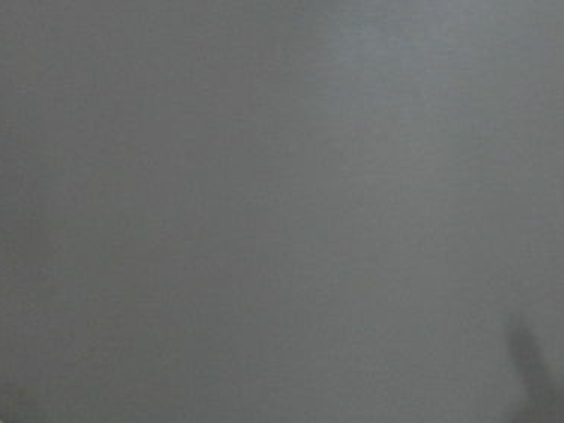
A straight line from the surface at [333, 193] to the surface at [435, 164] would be 5.9 centimetres long.
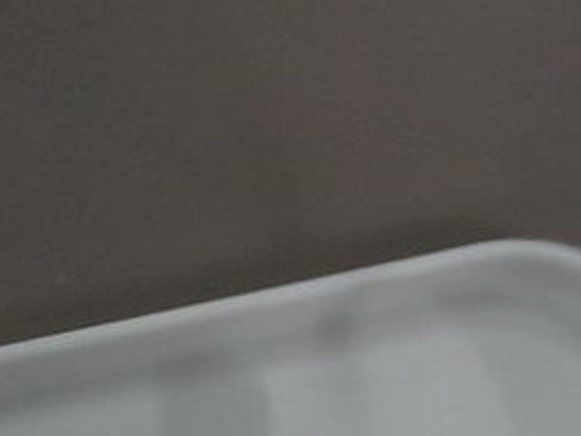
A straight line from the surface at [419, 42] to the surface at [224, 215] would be 5.7 centimetres long.
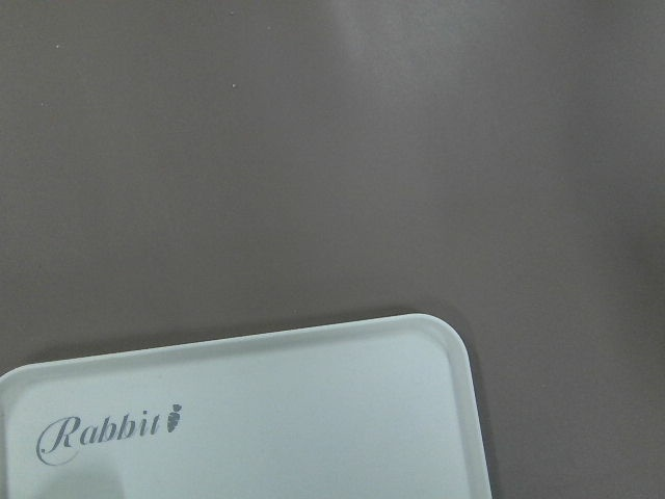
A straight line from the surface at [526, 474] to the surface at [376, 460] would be 10.4 centimetres long.
